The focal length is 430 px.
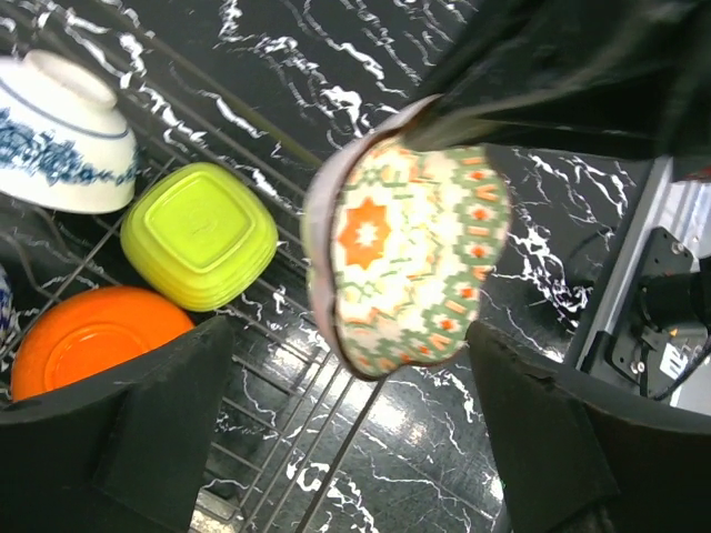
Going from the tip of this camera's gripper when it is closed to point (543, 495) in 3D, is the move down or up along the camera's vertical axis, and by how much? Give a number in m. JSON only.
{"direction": "down", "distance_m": 0.029}

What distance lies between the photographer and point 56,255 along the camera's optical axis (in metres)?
0.322

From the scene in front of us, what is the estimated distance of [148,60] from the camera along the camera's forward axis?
37.0 cm

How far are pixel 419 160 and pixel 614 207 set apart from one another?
49.8cm

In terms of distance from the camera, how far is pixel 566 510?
8.2 centimetres

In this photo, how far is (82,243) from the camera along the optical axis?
1.083 feet

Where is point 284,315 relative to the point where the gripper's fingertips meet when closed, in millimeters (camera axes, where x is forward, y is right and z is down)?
(223, -60, 20)

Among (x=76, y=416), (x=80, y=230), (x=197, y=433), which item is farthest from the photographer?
(x=80, y=230)

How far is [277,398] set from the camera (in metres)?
0.359

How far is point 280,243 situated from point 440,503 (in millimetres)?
276

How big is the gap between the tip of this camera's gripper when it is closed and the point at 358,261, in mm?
30

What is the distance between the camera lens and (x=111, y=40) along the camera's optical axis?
0.363 metres

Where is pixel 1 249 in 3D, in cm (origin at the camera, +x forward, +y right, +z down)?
(31.2, -25.9, -1.5)

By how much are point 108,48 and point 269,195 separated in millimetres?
180

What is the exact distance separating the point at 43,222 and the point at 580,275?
1.716 feet

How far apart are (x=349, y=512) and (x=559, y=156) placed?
447 mm

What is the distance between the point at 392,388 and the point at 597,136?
30.6 cm

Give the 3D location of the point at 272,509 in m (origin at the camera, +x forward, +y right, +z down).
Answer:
(0.343, -0.067, 0.191)

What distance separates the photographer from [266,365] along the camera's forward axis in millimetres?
360

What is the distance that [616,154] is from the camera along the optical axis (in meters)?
0.132

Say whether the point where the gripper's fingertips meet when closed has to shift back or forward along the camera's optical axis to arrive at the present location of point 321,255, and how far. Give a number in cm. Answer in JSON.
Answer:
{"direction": "back", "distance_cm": 2.3}

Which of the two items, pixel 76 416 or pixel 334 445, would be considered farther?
pixel 334 445

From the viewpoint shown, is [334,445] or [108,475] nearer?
[108,475]

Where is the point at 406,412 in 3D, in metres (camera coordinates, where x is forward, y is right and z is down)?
(0.395, 0.045, 0.130)

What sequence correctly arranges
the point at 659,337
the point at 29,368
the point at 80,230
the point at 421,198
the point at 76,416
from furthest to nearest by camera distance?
the point at 659,337, the point at 80,230, the point at 29,368, the point at 421,198, the point at 76,416

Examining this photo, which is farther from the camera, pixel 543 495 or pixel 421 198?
pixel 421 198

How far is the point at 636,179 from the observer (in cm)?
55.4
